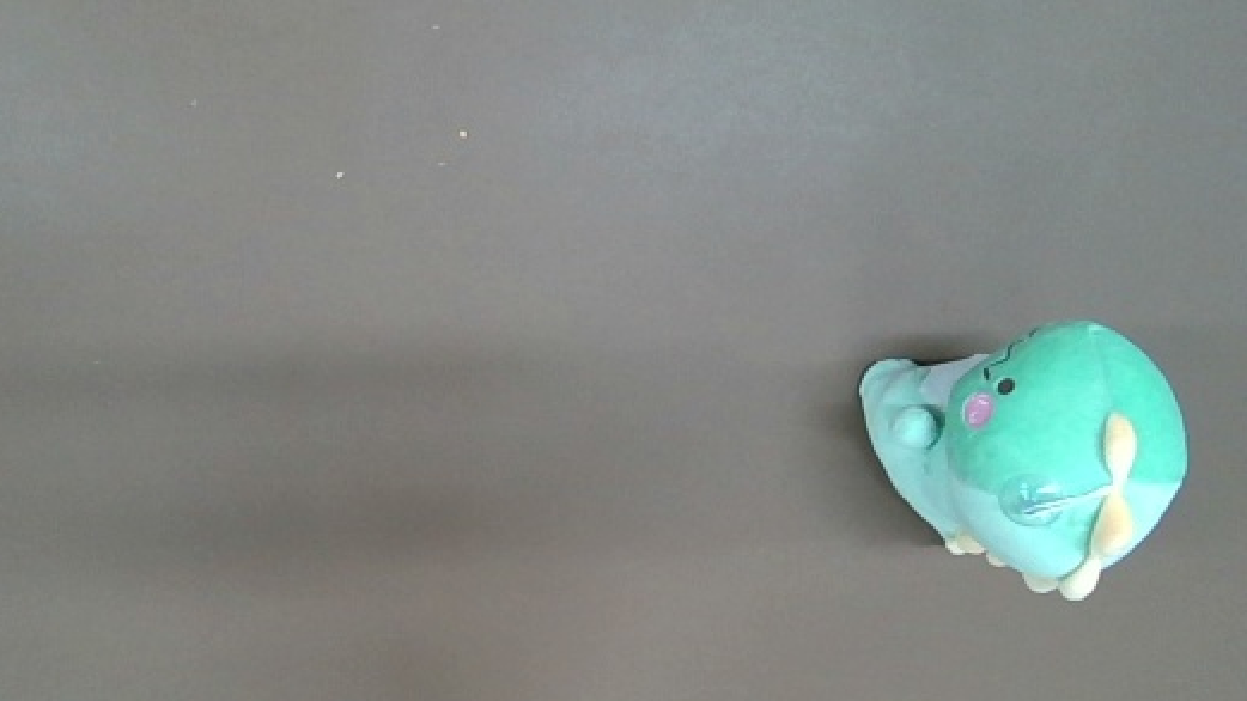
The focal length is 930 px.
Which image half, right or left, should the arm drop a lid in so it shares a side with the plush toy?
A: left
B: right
B
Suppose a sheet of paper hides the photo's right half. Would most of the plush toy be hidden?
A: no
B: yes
B
